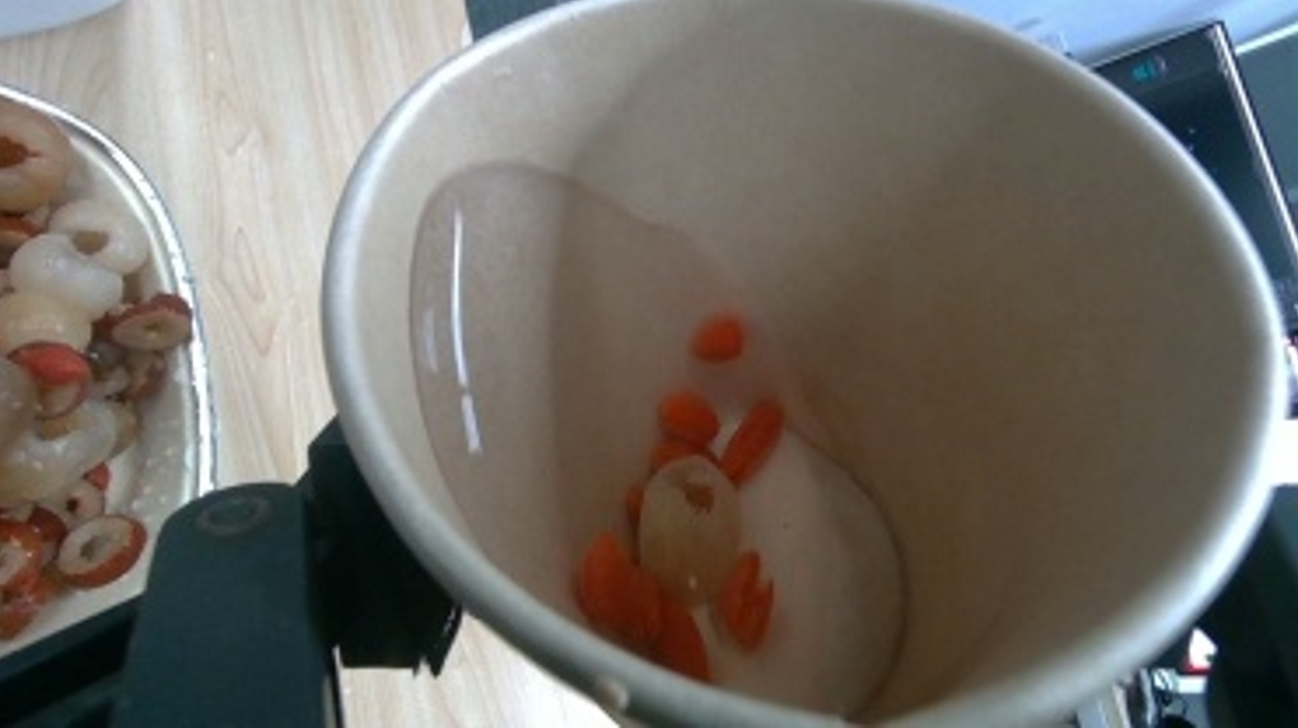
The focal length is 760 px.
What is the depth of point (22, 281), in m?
0.170
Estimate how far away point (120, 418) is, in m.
0.197
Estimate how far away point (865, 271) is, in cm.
12.8
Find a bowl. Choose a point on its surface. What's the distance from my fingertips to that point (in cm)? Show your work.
Where the fingertips would meet: at (730, 352), depth ≈ 11.2 cm
Bowl: at (799, 155), depth ≈ 11.8 cm
Ahead = object depth − fingertip depth = 11.8 − 11.2 = 0.6 cm
Right of the fingertips ≈ 1.1 cm
Down from the fingertips ≈ -3.0 cm
Distance = √(ahead² + right² + down²) = √(0.6² + 1.1² + (-3.0)²) = 3.3 cm
